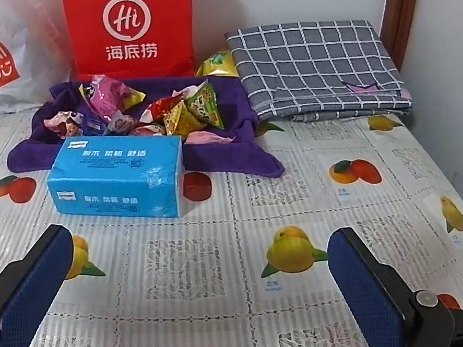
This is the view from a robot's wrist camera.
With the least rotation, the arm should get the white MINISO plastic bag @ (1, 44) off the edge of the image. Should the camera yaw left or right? Right
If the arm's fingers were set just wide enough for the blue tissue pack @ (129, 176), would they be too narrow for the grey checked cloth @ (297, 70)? Yes
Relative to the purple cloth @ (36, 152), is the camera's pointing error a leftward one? No
